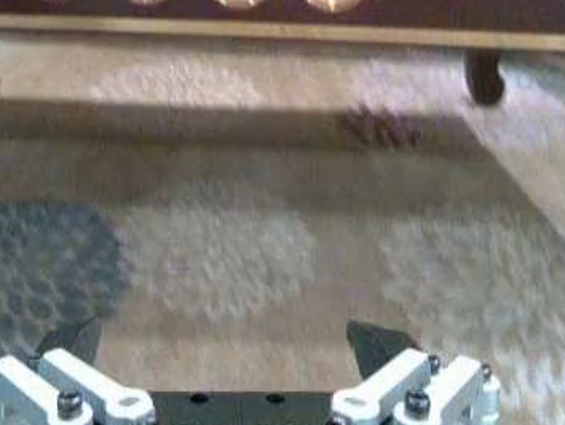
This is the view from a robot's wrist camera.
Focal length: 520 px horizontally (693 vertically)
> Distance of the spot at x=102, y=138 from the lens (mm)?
That's 1085 millimetres.
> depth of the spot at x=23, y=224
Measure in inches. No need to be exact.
33 inches or so.
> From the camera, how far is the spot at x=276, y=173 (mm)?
The camera is 1046 millimetres from the spot at x=276, y=173.
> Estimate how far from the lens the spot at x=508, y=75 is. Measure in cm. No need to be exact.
Roughly 161 centimetres from the viewpoint.
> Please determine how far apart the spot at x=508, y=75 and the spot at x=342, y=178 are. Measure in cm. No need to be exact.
Roughly 81 centimetres in a straight line.
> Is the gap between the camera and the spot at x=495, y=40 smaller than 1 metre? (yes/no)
Yes
